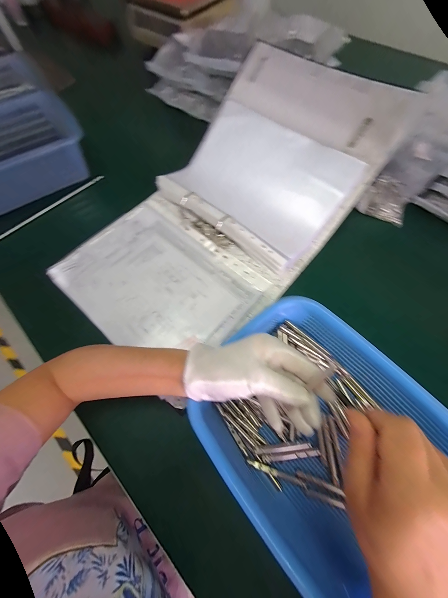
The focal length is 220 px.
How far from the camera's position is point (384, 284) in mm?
484

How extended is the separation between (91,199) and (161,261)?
0.275 m

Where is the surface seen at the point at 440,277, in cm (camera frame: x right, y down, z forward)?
(42.3, -4.2, 42.2)

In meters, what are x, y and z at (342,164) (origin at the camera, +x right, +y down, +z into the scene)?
(0.197, -0.223, 0.360)

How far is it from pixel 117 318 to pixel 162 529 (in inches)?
16.18

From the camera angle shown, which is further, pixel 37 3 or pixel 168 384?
pixel 37 3

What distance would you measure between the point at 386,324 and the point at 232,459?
1.414 ft

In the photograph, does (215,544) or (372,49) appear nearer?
(215,544)

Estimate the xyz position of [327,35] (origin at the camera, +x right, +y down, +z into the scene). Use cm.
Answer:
(24.9, -63.2, 51.9)

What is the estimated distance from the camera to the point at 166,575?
0.256m

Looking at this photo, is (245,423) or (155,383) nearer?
(155,383)

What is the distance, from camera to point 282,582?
315 mm

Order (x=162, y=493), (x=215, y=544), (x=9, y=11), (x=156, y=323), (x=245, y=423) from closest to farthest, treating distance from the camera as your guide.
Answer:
(x=245, y=423)
(x=156, y=323)
(x=215, y=544)
(x=162, y=493)
(x=9, y=11)

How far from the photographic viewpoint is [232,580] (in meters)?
0.342

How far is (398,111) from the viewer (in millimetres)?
345

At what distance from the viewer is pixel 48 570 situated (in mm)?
160

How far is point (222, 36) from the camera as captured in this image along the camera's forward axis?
46.1 cm

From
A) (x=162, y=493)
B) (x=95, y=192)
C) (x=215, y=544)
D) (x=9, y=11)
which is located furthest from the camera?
(x=9, y=11)

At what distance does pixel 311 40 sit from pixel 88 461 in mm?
1034

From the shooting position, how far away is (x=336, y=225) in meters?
0.388

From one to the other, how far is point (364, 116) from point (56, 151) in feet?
1.789

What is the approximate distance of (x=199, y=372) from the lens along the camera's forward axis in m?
0.195

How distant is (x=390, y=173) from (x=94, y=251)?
53.9 centimetres
